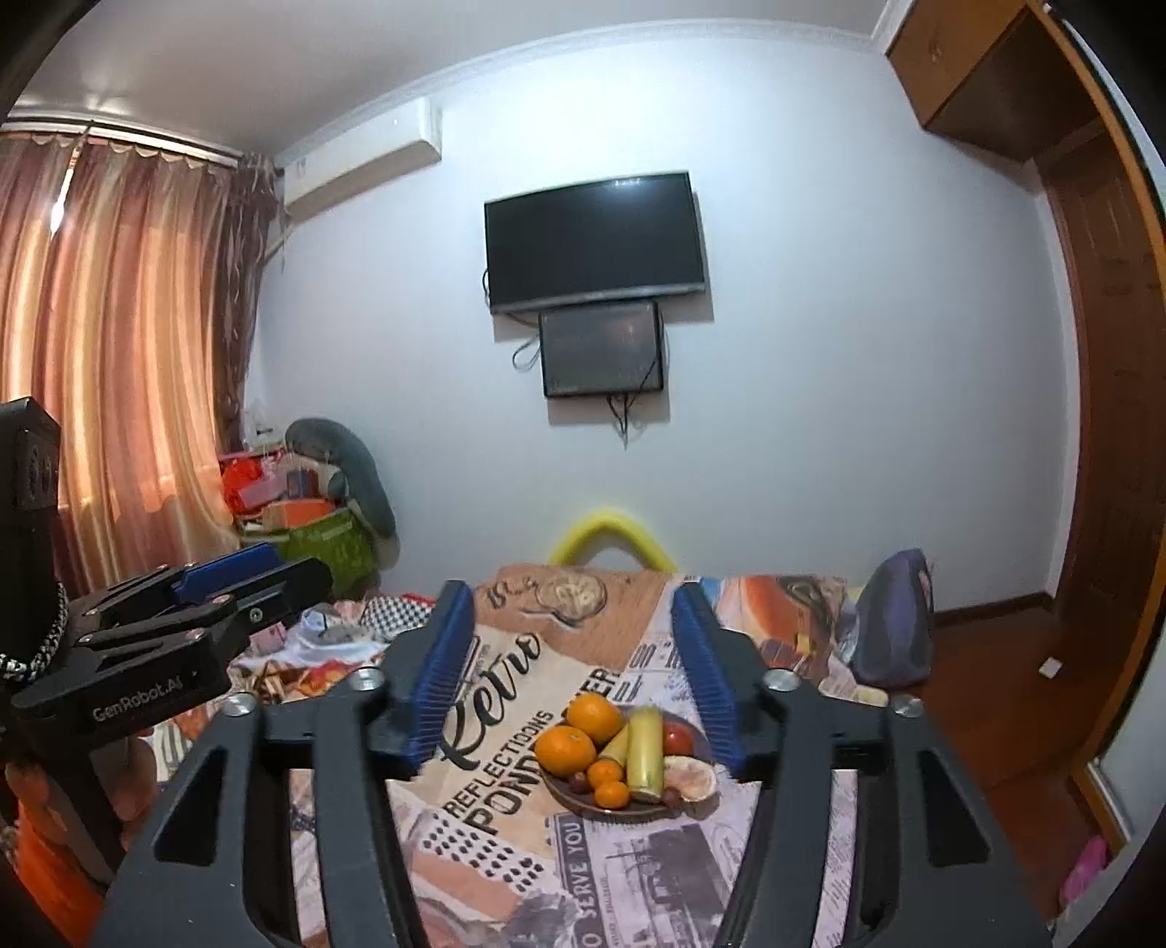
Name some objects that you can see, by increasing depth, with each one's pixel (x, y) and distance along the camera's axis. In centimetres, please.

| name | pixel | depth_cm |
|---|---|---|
| orange fruit | [611, 795] | 34.9 |
| brown fruit bowl | [583, 805] | 35.3 |
| orange fruit | [600, 772] | 38.6 |
| orange fruit | [564, 751] | 40.6 |
| red apple | [678, 739] | 42.5 |
| orange fruit | [592, 713] | 45.8 |
| black flat-screen television | [636, 237] | 128.6 |
| white air conditioner | [398, 141] | 131.3 |
| black flat-screen television | [606, 348] | 137.9 |
| gray plush toy | [324, 440] | 160.0 |

